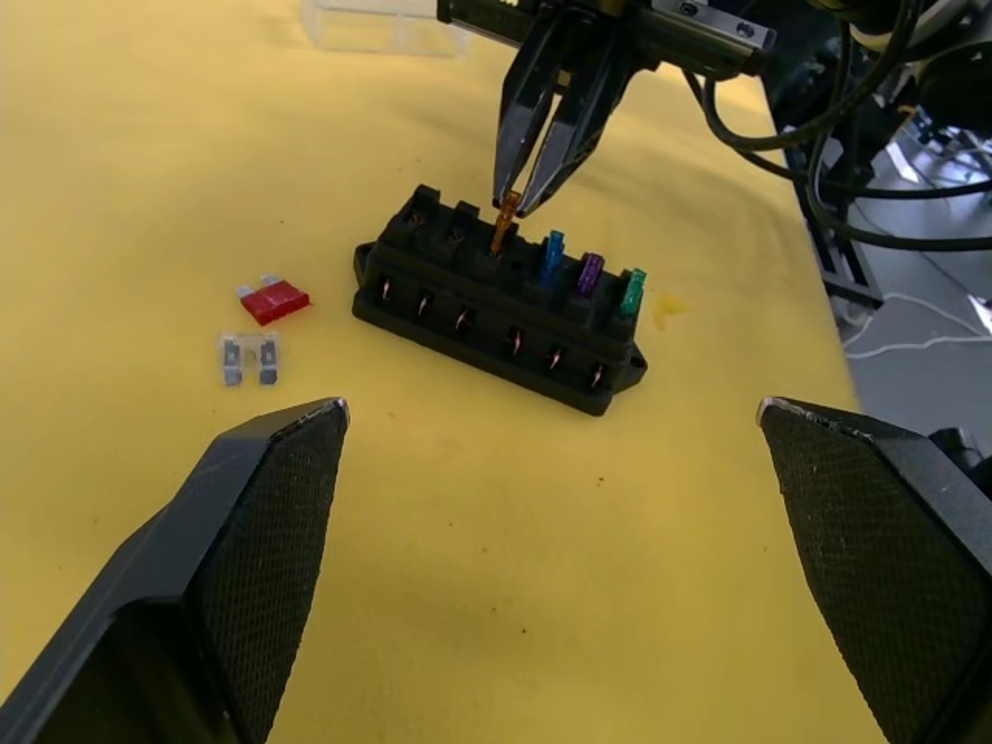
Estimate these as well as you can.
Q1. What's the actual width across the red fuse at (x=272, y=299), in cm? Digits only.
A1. 1.7

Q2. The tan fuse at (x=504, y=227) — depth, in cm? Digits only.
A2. 20.1

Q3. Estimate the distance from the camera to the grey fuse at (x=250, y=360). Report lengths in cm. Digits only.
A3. 19.5

